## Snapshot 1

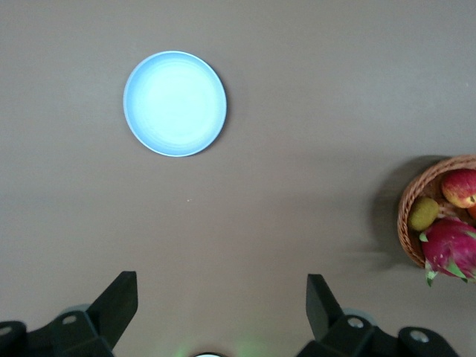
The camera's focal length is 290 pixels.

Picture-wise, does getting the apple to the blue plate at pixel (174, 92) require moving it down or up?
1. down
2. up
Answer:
2.
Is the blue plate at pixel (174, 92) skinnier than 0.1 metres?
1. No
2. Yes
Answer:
1.
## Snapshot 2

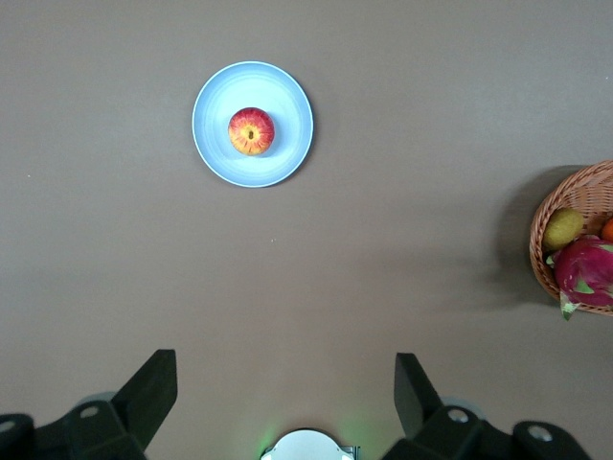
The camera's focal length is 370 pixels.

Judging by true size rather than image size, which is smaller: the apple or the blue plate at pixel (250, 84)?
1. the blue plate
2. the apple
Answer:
2.
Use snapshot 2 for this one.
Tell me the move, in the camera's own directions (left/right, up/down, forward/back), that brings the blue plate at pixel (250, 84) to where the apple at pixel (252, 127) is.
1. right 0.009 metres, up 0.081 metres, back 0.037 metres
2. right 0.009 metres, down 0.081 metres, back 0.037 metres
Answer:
2.
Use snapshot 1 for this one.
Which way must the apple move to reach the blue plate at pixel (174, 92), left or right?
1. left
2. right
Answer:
1.
